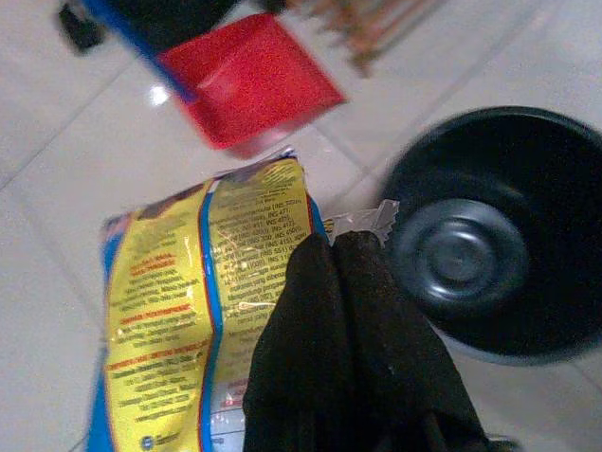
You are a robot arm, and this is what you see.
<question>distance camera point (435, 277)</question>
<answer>613 mm</answer>
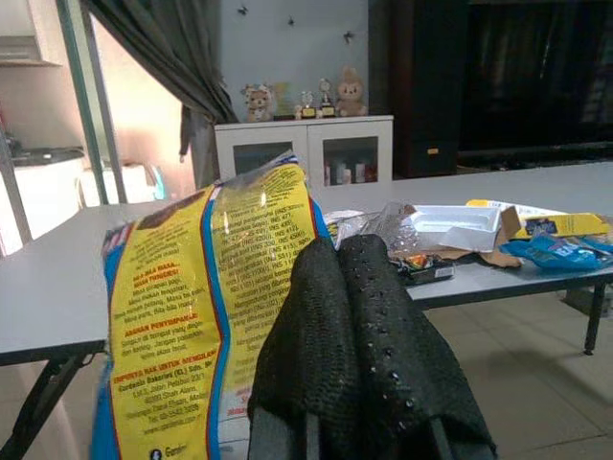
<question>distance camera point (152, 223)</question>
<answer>146 mm</answer>
